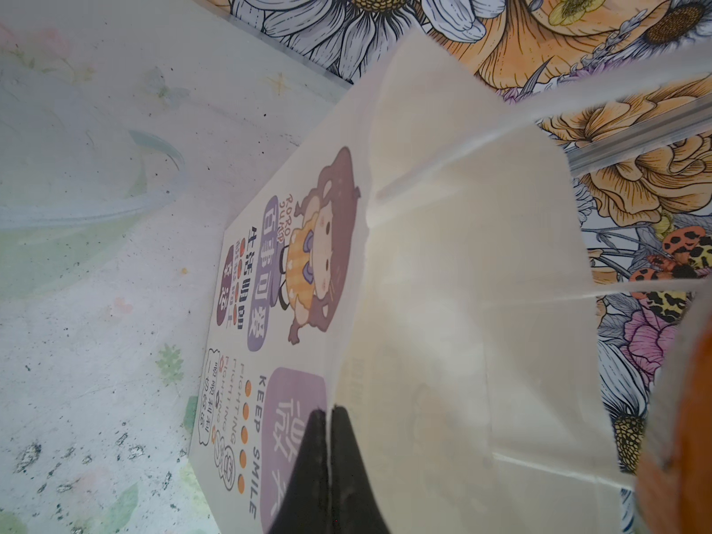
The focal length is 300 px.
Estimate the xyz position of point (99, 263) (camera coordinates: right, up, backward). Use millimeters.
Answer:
(-231, 3, -249)

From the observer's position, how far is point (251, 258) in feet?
0.668

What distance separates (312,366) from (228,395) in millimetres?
117

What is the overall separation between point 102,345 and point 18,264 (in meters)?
0.088

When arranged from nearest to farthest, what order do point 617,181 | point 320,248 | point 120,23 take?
1. point 320,248
2. point 120,23
3. point 617,181

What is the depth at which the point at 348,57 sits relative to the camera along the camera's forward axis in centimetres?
45.2

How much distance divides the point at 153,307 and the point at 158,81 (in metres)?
0.227

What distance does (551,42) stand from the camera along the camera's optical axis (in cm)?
44.0

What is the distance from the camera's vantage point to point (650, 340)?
0.576m

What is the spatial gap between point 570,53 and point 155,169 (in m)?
0.577

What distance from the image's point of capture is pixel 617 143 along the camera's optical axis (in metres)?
0.628

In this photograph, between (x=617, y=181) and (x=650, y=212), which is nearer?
(x=650, y=212)

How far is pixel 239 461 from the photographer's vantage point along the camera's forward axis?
159 mm

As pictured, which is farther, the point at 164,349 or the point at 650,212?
the point at 650,212

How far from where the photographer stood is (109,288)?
25.0 centimetres

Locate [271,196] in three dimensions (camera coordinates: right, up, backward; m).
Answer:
(-0.056, 0.043, -0.191)

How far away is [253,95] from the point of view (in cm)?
36.8
